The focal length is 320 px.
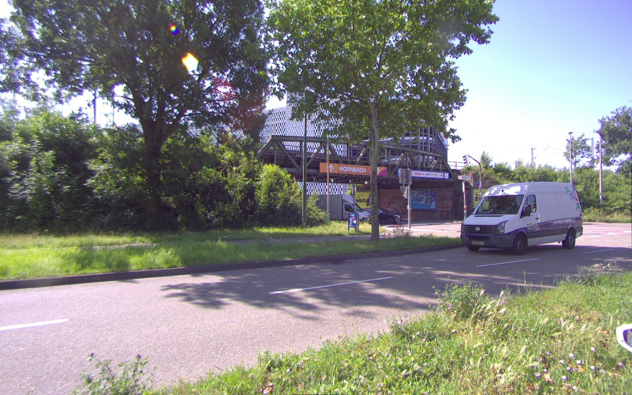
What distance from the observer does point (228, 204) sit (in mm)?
20696

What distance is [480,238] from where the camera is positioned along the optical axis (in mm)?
12284

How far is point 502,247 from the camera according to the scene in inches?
497

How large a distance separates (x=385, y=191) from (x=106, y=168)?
1469 inches

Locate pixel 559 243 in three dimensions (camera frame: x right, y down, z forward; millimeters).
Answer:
(10439, 1804, 14040)

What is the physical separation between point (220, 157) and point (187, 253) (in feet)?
54.3

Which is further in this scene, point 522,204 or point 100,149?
point 100,149

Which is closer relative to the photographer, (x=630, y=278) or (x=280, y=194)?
(x=630, y=278)

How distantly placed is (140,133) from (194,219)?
5.68m

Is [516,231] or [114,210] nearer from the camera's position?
[516,231]

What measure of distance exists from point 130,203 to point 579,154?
57.9 metres

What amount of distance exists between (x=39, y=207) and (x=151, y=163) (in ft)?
19.2

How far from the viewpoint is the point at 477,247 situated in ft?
41.8

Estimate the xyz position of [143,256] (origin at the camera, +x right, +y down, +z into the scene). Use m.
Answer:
(-4.55, 1.41, 8.43)

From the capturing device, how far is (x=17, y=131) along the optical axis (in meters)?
20.3

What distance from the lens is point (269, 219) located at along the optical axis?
21.9 metres

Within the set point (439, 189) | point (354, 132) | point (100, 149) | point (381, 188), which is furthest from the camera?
point (381, 188)

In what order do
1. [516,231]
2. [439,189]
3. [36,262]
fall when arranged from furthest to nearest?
[439,189] > [516,231] > [36,262]

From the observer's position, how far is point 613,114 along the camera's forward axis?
58.8 m

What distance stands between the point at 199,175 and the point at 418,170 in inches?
1114

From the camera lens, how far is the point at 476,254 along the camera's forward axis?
1092cm

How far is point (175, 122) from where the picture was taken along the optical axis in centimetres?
2047

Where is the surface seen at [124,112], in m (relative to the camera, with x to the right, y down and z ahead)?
(-11.17, -4.83, 18.72)
